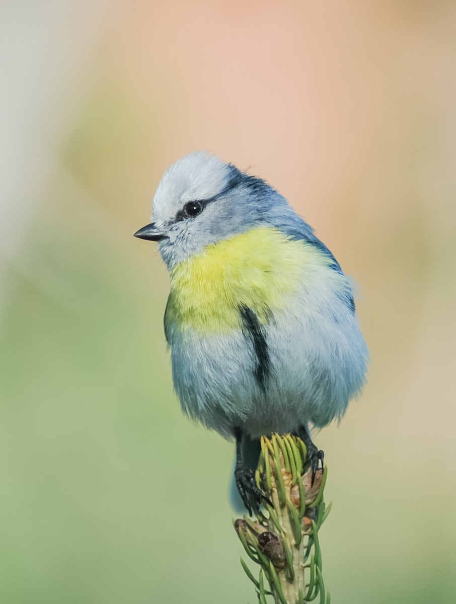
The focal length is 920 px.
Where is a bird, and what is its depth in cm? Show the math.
Location: (251, 311)
Opposite edges: (200, 151), (312, 474)
Span in the image = sqrt((312 - 200)**2 + (474 - 151)**2) = 342 px
Actual span ~ 8.3 cm
Depth = focal length * actual span / span in the image = 920 * 8.3 / 342 = 22.3 cm
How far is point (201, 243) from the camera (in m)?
0.23
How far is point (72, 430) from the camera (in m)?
0.30
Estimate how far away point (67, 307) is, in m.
0.32
